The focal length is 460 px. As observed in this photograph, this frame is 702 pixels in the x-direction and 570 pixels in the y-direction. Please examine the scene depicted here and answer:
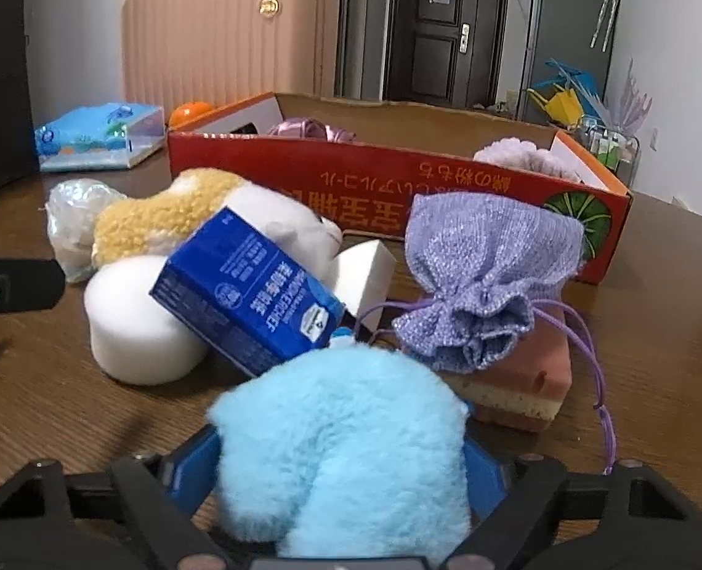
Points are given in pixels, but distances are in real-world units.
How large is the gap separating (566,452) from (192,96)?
61.1 cm

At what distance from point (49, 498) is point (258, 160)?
0.868ft

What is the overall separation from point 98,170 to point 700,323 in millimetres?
603

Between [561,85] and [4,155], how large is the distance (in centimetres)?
273.2

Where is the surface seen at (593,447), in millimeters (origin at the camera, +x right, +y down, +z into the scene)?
(108, 69, 172)

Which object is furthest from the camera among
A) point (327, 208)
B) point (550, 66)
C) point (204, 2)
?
point (550, 66)

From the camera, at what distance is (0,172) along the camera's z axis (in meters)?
0.42

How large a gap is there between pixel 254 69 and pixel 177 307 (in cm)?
46.4

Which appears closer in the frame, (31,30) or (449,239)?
(449,239)

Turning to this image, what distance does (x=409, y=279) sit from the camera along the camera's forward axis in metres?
0.28

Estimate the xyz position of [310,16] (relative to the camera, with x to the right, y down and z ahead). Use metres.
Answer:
(-0.049, -0.341, 0.507)

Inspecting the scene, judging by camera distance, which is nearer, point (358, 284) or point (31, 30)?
point (358, 284)

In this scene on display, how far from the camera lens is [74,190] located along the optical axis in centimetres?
24.4

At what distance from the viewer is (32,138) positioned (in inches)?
17.63

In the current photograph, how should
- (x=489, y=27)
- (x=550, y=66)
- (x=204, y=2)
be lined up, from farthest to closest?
(x=489, y=27) > (x=550, y=66) > (x=204, y=2)

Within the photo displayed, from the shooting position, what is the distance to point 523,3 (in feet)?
12.13

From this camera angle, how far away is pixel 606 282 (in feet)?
1.01

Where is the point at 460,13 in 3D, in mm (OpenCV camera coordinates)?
(1117, -2780, 3971)

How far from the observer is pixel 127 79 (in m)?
0.58

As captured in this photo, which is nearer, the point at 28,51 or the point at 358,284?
the point at 358,284

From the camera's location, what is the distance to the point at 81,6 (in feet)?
8.94

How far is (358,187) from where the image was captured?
0.30 m

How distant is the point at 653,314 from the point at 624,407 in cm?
11.8
